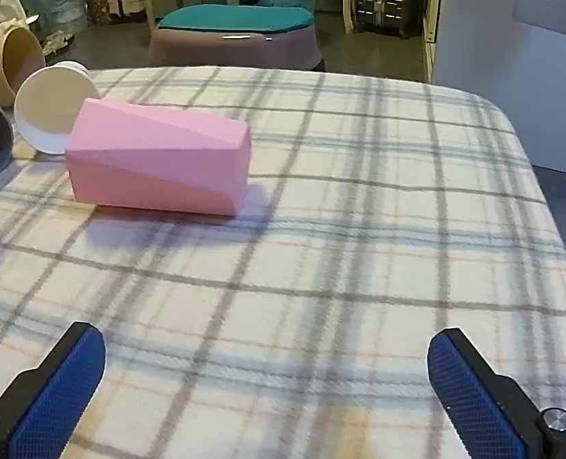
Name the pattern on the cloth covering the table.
Plaid

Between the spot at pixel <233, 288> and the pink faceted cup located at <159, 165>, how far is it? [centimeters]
7.4 cm

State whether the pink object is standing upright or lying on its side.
Lying on its side

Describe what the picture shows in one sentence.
A pink faceted object lies on a table covered with a plaid cloth, with some cups at the left edge, a teal-topped stool behind, and two gripper fingers in the foreground.

